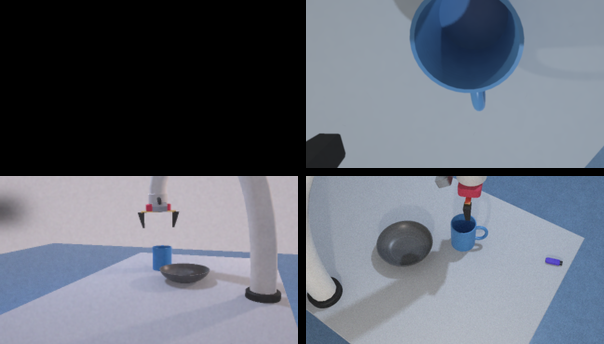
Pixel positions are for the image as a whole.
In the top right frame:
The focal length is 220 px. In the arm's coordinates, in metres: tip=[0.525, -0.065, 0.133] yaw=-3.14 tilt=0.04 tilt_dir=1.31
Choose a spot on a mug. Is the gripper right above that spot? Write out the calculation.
Mug: pixel (467, 37)
Spot straight below the gripper: (484, 33)
Gap right in the picture ~ -0.018 m
Gap up in the picture ~ -0.004 m
Picture right, in the arm's axes = (cos(yaw), sin(yaw)) = (cos(-3.14), sin(-3.14)) = (-1.000, -0.002)
Picture up, in the arm's axes = (-sin(yaw), cos(yaw)) = (0.002, -1.000)
Move = gap right * picture right + gap up * picture up = -0.018 * (-1.000, -0.002) + (-0.004) * (0.002, -1.000) = (0.018, 0.004) m
Target = tip + move = (0.525, -0.065) + (0.018, 0.004) = (0.543, -0.061) m
Distance to move = sqrt(0.018**2 + 0.004**2) = 0.018 m
Lined up (within 0.02 m)? 0.018 < 0.02, so yes
